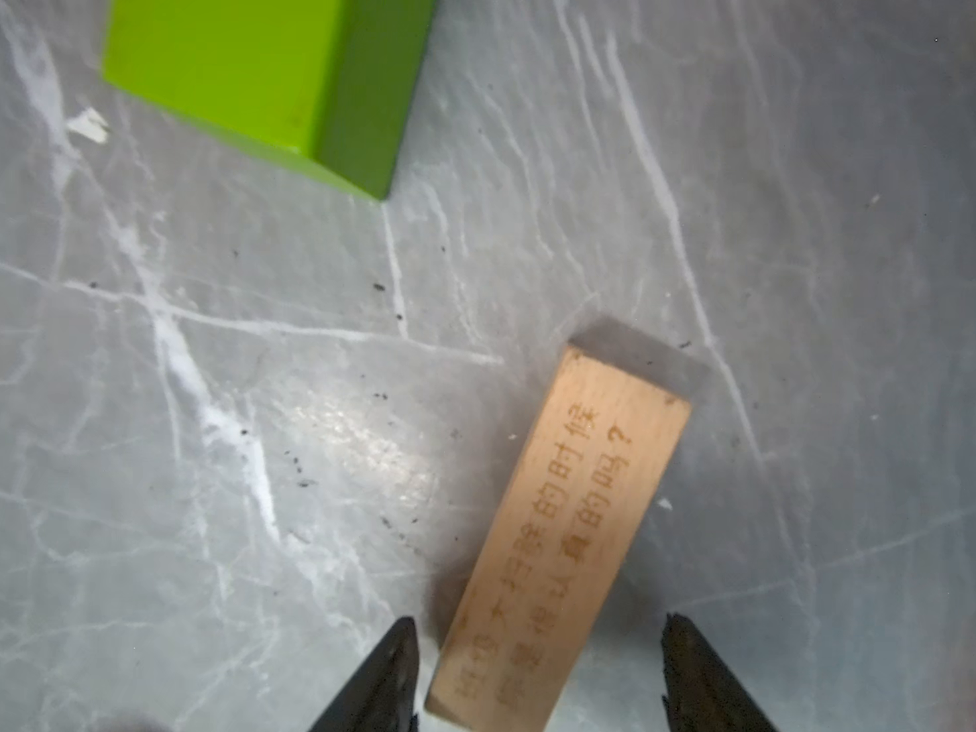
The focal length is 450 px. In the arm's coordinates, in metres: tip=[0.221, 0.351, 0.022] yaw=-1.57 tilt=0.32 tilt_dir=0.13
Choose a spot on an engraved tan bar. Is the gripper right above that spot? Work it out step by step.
Engraved tan bar: pixel (568, 543)
Where the gripper would land: (538, 640)
Offset right in the picture ~ 0.005 m
Offset up in the picture ~ 0.024 m
Picture right, in the arm's axes = (cos(yaw), sin(yaw)) = (cos(-1.57), sin(-1.57)) = (0.001, -1.000)
Picture up, in the arm's axes = (-sin(yaw), cos(yaw)) = (1.000, 0.001)
Move = offset right * picture right + offset up * picture up = 0.005 * (0.001, -1.000) + 0.024 * (1.000, 0.001) = (0.024, -0.005) m
Target = tip + move = (0.221, 0.351) + (0.024, -0.005) = (0.245, 0.346) m
Distance to move = sqrt(0.024**2 + (-0.005)**2) = 0.025 m
Lined up (within 0.02 m)? 0.025 >= 0.02, so no
